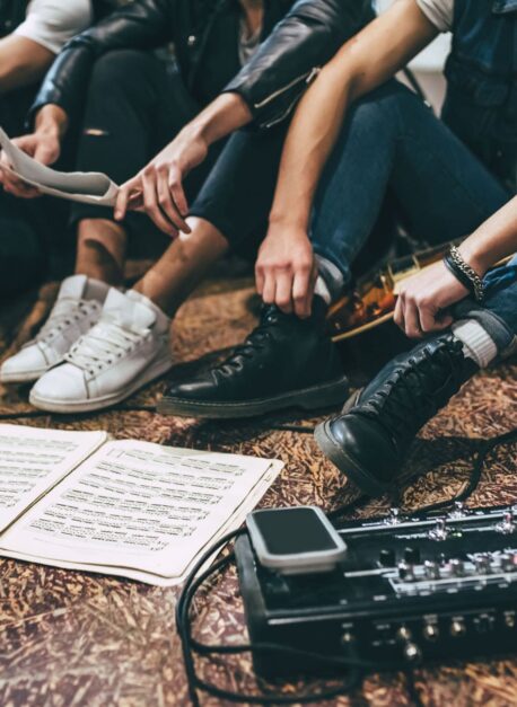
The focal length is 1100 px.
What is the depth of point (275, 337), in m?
1.648
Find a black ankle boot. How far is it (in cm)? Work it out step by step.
Position in the image: (266, 372)
Edges: (158, 411), (334, 347)
Size in the image = √((334 − 158)² + (411 − 347)²) = 187 px
Actual size ≈ 28.2 cm
Depth = focal length × actual size ÷ size in the image = 1100 × 28.2 ÷ 187 = 165.9 cm
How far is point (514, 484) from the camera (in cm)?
150.8
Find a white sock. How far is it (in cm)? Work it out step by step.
Position in the image: (475, 342)
Edges: (459, 321), (490, 361)
Size in the image = √((490 − 459)² + (361 − 321)²) = 51 px
Actual size ≈ 6.8 cm
Depth = focal length × actual size ÷ size in the image = 1100 × 6.8 ÷ 51 = 146.7 cm
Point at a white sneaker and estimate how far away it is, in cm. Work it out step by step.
Position in the image: (110, 358)
Edges: (44, 409), (163, 312)
Size in the image = √((163 − 44)² + (409 − 312)²) = 154 px
Actual size ≈ 25.1 cm
Depth = focal length × actual size ÷ size in the image = 1100 × 25.1 ÷ 154 = 179.3 cm
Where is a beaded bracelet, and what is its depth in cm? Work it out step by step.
Position in the image: (464, 273)
Edges: (448, 252), (483, 298)
Size in the image = √((483 − 448)² + (298 − 252)²) = 58 px
Actual size ≈ 7.9 cm
Depth = focal length × actual size ÷ size in the image = 1100 × 7.9 ÷ 58 = 149.8 cm
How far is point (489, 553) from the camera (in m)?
1.249
